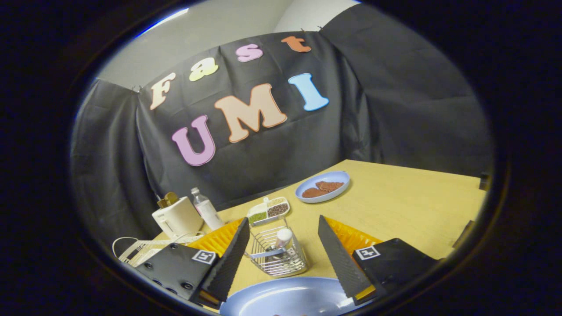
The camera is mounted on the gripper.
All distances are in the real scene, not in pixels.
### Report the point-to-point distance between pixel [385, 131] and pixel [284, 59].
about 84.8 centimeters

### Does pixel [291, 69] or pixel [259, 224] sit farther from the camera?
pixel [291, 69]

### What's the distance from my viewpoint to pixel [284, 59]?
about 72.2 centimeters

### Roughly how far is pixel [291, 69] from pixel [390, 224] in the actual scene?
about 100.4 centimeters

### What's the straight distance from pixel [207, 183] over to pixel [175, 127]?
about 48.9 centimeters

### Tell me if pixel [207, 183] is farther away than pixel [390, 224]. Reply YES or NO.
YES

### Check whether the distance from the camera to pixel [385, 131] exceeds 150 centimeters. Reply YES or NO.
NO

